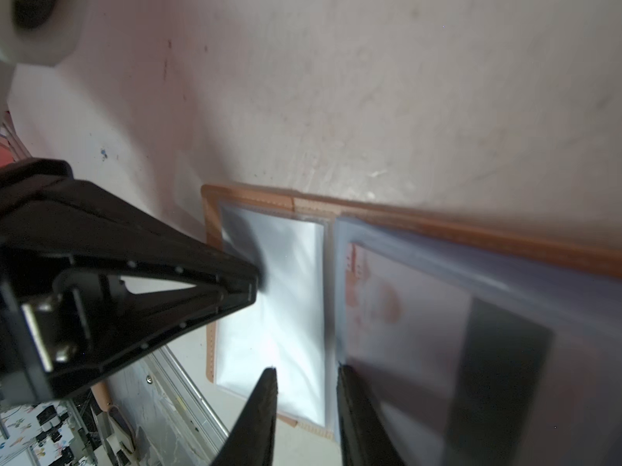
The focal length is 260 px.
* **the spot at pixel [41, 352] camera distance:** 0.085 m
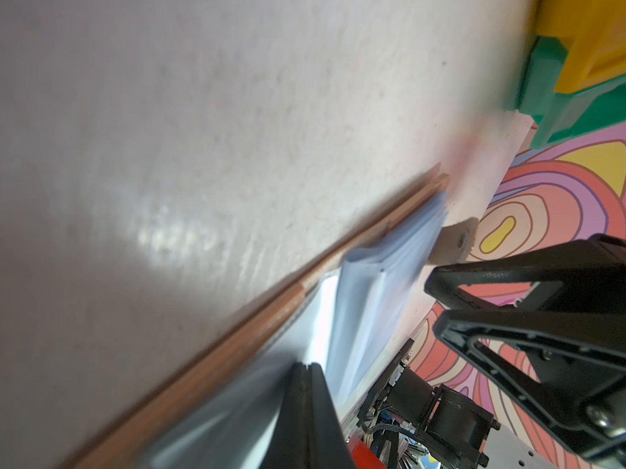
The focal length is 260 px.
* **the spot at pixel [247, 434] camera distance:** 0.081 m
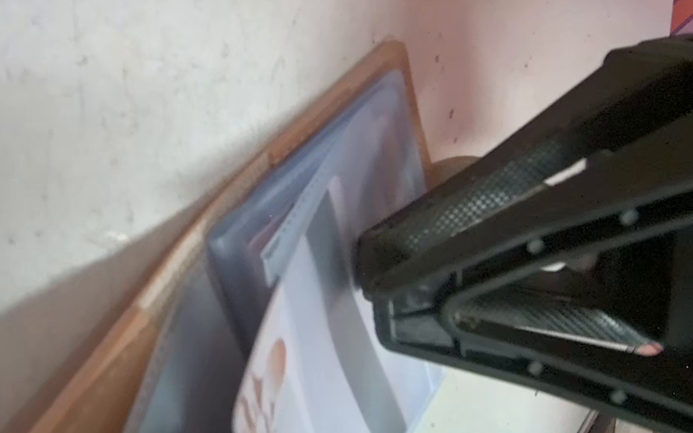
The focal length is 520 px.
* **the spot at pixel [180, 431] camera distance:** 0.093 m
